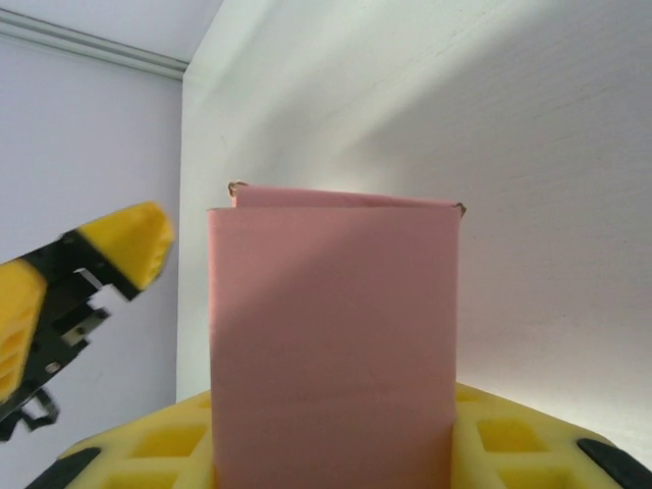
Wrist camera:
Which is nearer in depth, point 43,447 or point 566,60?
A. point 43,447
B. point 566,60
B.
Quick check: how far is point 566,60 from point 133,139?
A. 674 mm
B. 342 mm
A.
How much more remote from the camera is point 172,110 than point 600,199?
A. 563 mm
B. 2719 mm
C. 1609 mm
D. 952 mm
A.
